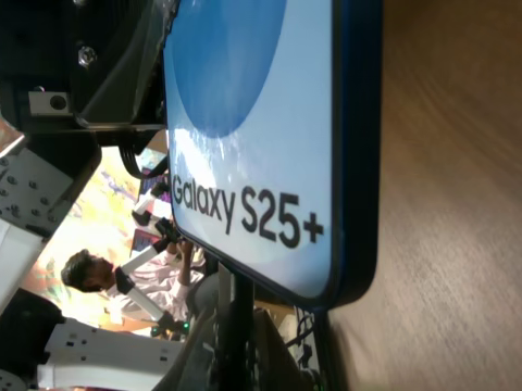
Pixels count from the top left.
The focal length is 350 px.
Input: Before grasping the phone at (268,141), what lateral and vertical alignment move is needed?
Output: right by 0.4 centimetres; up by 5.5 centimetres
